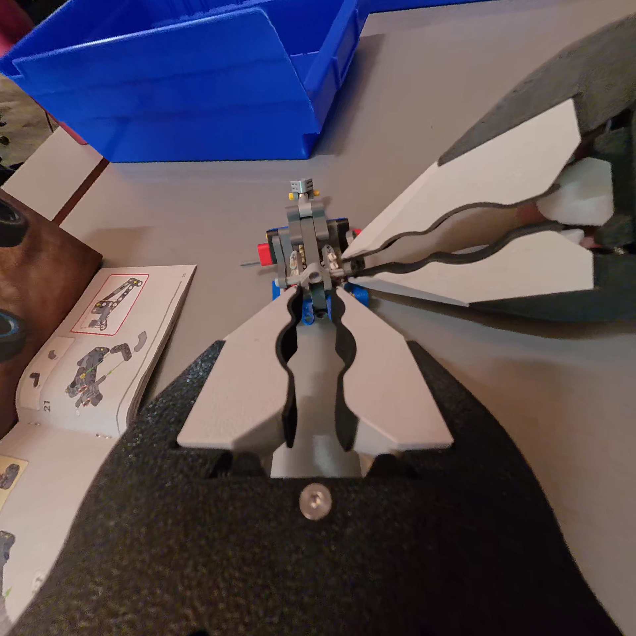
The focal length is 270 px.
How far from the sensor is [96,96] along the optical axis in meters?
0.241

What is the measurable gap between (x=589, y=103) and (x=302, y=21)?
14.21 inches

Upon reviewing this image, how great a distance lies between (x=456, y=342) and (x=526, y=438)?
54 mm

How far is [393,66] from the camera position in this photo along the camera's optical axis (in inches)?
11.04

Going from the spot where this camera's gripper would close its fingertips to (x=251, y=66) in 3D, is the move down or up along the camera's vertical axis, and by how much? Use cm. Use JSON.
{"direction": "up", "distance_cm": 15.8}

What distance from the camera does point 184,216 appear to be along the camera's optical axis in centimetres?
25.5

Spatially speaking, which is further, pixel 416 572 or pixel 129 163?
pixel 129 163

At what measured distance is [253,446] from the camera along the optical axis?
65mm

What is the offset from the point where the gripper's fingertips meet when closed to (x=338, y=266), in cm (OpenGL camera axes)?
(1.2, 1.6, -0.5)

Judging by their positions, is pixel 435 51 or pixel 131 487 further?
pixel 435 51

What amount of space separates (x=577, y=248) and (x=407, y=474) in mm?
102

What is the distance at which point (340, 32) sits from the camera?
0.227m

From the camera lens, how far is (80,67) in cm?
21.6

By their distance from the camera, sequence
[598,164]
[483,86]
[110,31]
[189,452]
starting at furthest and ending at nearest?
[110,31] > [483,86] > [598,164] > [189,452]

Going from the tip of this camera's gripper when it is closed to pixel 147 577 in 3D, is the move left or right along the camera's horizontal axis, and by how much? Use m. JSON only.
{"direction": "left", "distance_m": 0.026}

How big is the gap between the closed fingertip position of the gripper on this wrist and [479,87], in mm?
252

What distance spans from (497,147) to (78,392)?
26.8 centimetres

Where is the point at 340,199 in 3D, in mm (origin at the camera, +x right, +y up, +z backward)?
(18, 98, -219)

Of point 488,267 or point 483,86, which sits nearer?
point 488,267

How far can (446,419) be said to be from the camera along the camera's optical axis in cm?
6.9

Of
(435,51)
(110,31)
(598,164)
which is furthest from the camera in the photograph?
(110,31)

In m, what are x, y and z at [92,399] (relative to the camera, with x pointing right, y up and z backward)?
(-0.149, -0.054, -0.176)

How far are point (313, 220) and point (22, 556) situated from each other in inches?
9.95

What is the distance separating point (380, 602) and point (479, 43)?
0.412 meters

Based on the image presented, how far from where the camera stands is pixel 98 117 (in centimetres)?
26.4

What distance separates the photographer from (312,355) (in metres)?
0.169

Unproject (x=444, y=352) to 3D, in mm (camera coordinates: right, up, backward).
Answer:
(72, -20, -152)
